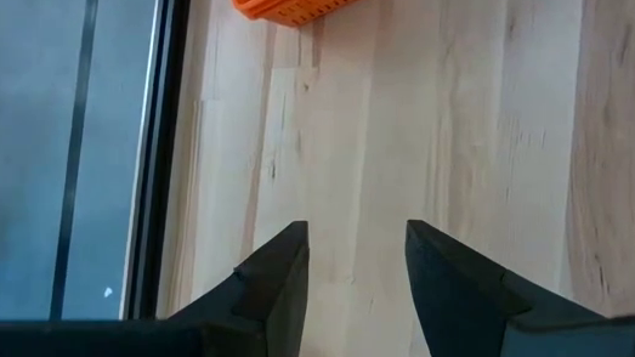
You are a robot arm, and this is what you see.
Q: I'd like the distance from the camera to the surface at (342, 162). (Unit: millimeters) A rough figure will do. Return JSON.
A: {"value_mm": 303}
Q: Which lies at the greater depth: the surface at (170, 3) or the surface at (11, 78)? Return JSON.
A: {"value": "surface at (11, 78)"}
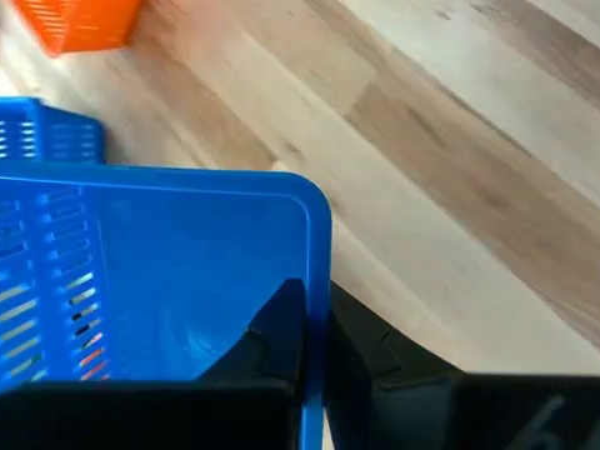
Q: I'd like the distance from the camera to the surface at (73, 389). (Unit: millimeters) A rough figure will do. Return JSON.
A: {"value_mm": 34}
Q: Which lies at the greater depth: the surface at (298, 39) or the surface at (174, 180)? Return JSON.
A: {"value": "surface at (298, 39)"}
